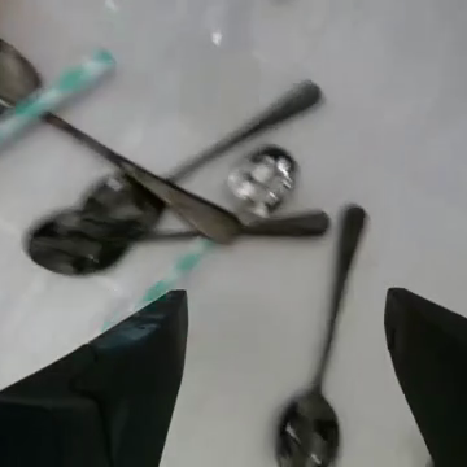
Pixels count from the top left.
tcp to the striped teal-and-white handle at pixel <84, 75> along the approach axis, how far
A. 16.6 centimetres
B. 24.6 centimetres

A

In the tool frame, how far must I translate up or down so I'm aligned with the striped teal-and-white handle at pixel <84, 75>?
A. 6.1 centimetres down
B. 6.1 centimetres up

B

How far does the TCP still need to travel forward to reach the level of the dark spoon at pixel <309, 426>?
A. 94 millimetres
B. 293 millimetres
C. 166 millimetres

A

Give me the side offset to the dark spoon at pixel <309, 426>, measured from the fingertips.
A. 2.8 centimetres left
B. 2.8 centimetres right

B

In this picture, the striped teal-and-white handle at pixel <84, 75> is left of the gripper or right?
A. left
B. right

A

